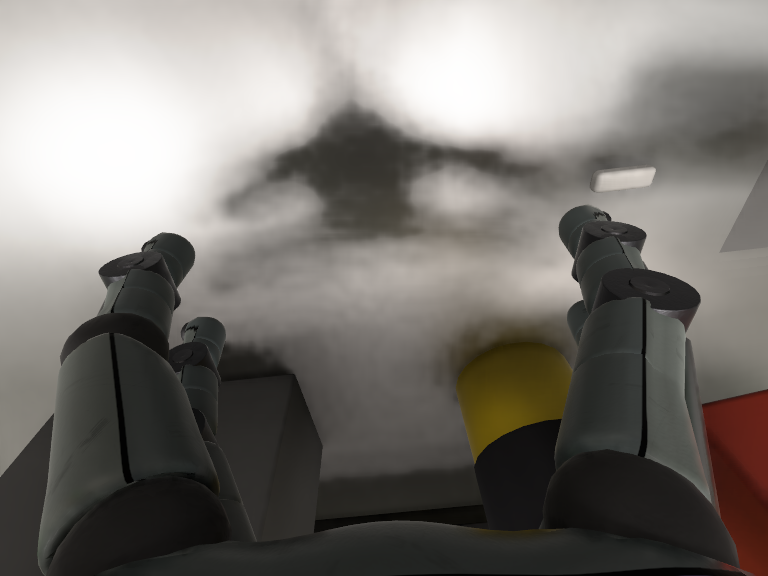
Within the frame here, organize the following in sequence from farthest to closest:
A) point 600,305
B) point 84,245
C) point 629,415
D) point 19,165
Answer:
point 84,245, point 19,165, point 600,305, point 629,415

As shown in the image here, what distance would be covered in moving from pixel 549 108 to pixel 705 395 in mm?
236

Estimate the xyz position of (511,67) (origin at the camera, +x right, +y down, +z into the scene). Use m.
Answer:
(0.044, -0.076, 0.120)

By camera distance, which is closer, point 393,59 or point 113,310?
point 113,310

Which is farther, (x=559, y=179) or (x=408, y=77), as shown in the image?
(x=559, y=179)

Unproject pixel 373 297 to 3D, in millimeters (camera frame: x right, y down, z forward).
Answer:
(-5, 5, 175)

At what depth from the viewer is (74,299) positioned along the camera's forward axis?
0.552 feet

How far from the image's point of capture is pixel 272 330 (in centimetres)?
18.5

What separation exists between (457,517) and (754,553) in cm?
28.9

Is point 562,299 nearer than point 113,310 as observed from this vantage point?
No

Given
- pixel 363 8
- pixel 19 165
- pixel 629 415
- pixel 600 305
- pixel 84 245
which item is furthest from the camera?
pixel 84 245

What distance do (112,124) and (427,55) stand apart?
114 mm

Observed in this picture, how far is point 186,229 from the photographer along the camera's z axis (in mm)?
150

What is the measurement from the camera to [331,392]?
21.7 centimetres

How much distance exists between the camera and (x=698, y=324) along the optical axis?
0.196 meters

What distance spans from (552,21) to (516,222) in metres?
0.071

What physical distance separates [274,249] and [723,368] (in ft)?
0.920

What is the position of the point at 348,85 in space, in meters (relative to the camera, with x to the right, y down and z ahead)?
(-0.012, -0.071, 0.121)

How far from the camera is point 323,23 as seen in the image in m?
0.111

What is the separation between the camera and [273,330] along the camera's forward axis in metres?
0.185

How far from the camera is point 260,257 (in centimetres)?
15.9

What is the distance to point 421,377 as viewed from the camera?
0.697ft
